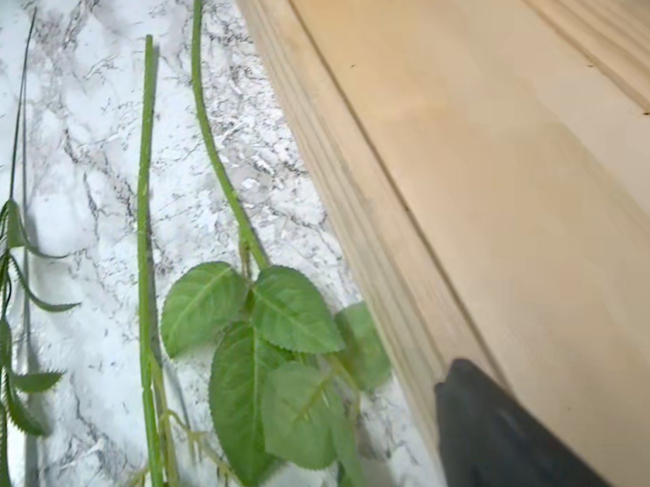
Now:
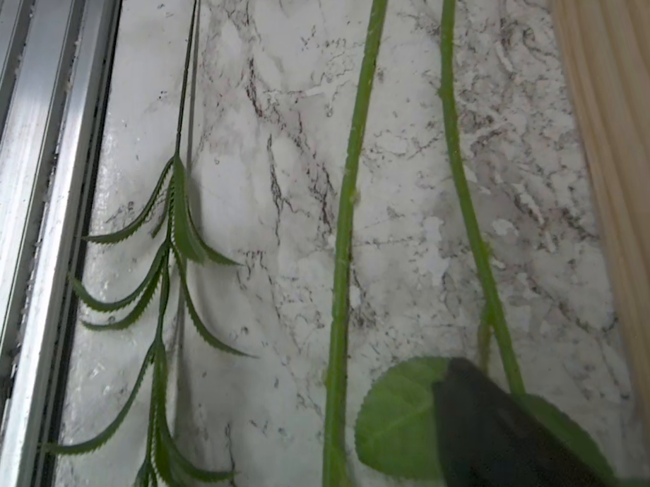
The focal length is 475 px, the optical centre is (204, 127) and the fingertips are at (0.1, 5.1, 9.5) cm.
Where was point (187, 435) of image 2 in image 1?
[39, 393]
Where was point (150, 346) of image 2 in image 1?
out of view
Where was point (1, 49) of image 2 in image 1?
out of view
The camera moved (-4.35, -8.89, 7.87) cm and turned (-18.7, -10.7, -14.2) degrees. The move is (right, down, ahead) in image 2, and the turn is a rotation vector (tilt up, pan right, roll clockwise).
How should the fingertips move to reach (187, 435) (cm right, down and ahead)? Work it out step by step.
Same point in image 1: (39, 393)
Lens distortion: small
Without the rotation = (39, 393) rotated by (18.7, 10.7, 14.2) degrees = (111, 179)
Disparity in y = 179 - 435 = -256 px
Pixels from centre = 179 - 127 = 52 px
Depth = (focal length × move down - pixels from centre × move ahead) / disparity = (475 × (-8.89) - 52 × 7.87) / (-256) = (-4222.75 - 409.24) / (-256) = -4631.99 / (-256) = 18.1 cm
Right of the camera ≈ -0.6 cm
Down from the camera ≈ 11.0 cm
Offset = (right, down, depth) - fingertips = (-0.6, 11.0, 18.1) - (0.1, 5.1, 9.5) = (-0.7, 5.9, 8.6) cm
Between the fingers? no
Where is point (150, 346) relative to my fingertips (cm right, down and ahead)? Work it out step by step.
Same point in image 1: out of view, so can't triangulate
Depth ≈ 18.6 cm
Right of the camera ≈ -2.1 cm
Down from the camera ≈ 8.0 cm
Offset = (right, down, depth) - fingertips = (-2.1, 8.0, 18.6) - (0.1, 5.1, 9.5) = (-2.2, 2.9, 9.1) cm
Between the fingers? no
